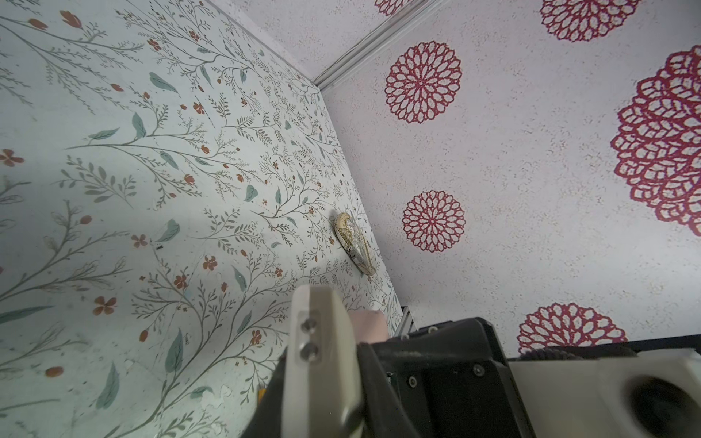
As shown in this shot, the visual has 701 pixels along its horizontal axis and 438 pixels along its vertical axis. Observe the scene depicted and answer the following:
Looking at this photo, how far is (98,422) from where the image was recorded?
0.532ft

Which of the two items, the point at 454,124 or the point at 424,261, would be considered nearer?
the point at 454,124

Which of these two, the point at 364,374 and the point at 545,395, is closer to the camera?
the point at 364,374

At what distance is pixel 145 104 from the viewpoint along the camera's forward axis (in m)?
0.270

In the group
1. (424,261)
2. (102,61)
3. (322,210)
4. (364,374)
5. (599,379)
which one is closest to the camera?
(364,374)

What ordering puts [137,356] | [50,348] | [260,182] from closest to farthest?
1. [50,348]
2. [137,356]
3. [260,182]

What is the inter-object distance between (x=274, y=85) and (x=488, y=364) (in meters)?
0.572

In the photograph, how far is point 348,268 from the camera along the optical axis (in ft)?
1.747

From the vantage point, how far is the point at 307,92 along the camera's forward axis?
0.689 m

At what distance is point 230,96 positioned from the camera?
1.311 feet

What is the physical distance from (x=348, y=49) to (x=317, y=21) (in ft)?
0.521

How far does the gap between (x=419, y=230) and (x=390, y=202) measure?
4.67 inches

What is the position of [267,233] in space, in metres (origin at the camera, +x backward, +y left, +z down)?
(-0.359, 0.091, 0.023)

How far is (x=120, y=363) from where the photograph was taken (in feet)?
0.595

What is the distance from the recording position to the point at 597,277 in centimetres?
56.5

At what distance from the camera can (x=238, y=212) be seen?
0.328 meters

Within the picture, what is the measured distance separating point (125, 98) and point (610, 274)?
3.053 feet

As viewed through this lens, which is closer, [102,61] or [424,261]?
[102,61]

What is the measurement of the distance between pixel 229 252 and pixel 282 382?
0.254 meters

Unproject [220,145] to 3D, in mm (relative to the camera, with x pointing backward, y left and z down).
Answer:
(-344, 152, -94)

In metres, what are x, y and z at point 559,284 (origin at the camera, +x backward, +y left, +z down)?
(-0.598, -0.564, 0.156)

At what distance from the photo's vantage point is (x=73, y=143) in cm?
20.4
